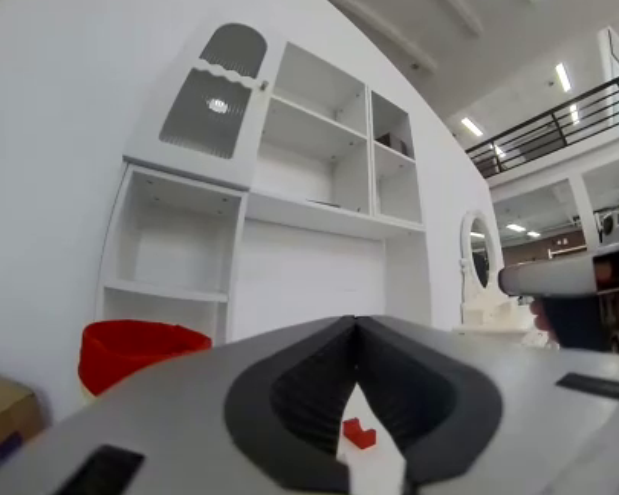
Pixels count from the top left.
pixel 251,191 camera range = 54 cm.
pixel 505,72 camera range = 252 cm.
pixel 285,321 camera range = 79 cm.
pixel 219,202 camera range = 57 cm.
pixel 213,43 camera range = 50 cm.
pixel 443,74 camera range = 337 cm.
